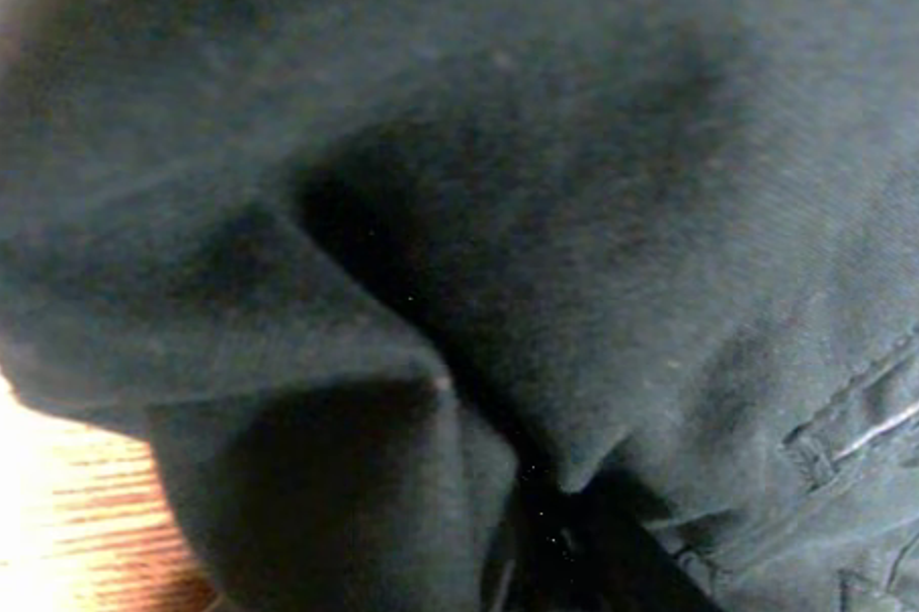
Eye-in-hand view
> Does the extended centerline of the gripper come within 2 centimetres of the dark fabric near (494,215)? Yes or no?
No
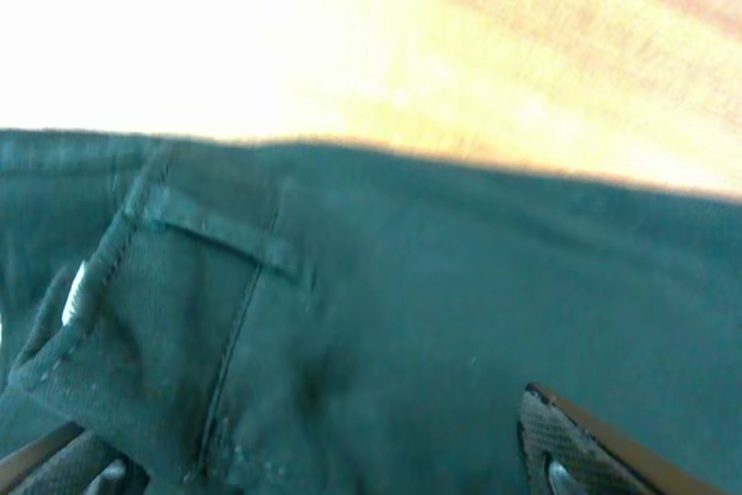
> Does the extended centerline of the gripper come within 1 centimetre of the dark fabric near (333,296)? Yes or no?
No
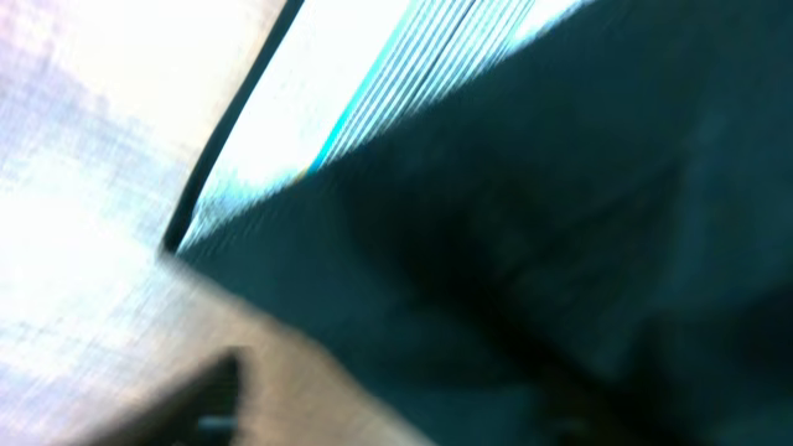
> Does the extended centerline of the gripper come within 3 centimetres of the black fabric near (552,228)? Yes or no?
No
